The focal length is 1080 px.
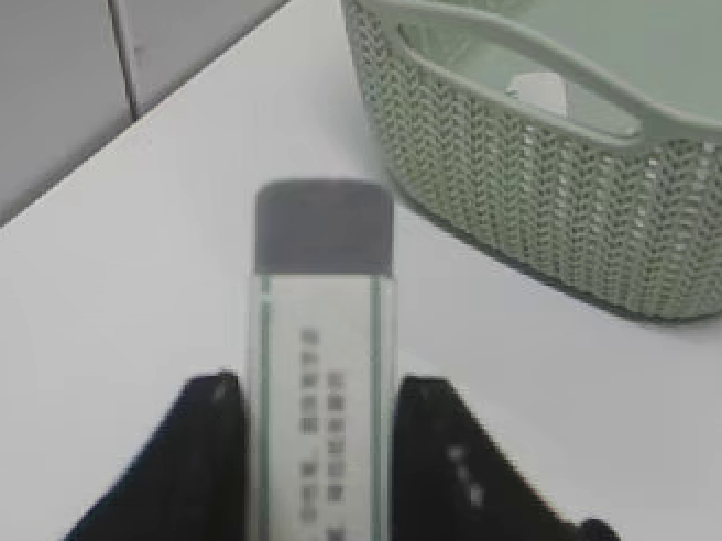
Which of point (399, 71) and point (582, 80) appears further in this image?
point (399, 71)

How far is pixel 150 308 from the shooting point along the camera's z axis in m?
0.329

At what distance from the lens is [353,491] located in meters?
0.106

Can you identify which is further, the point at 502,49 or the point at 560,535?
the point at 502,49

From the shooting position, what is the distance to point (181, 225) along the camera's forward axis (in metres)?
0.351

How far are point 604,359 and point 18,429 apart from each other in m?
0.164

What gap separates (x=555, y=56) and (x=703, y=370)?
4.24 inches

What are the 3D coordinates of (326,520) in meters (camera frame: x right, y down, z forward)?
(-0.003, 0.024, 0.106)

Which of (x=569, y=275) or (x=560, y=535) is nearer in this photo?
(x=560, y=535)

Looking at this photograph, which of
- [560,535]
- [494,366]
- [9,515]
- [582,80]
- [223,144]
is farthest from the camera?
[223,144]

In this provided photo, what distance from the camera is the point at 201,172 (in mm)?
367

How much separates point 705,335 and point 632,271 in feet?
0.118

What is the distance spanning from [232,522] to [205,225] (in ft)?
0.836

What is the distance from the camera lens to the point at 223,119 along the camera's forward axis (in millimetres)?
385

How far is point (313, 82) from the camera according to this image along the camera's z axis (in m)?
0.398

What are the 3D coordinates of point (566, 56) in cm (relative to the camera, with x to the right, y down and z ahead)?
(4.7, -5.0, 25.0)

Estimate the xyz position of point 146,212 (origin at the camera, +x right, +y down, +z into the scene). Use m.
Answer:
(-0.071, -0.019, 0.356)

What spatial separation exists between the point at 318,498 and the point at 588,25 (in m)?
0.334

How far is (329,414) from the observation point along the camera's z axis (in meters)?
0.107

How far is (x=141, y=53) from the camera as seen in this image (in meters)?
0.370

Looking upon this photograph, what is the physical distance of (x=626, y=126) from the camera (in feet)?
0.858

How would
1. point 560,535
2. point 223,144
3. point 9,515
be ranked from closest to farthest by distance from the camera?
point 560,535 → point 9,515 → point 223,144
